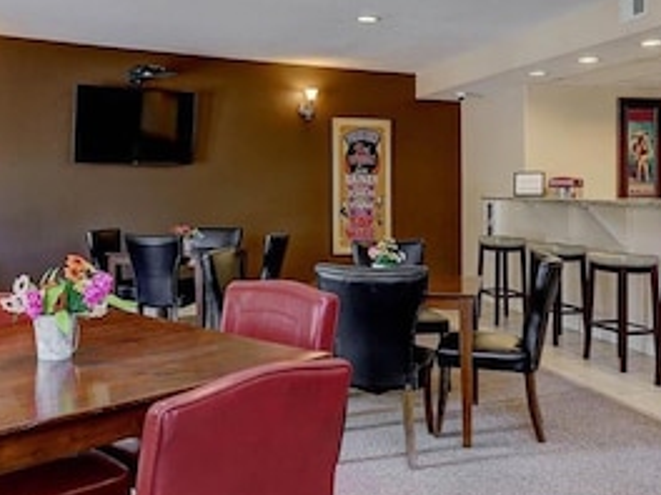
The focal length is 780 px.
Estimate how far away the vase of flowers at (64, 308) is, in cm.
196.0
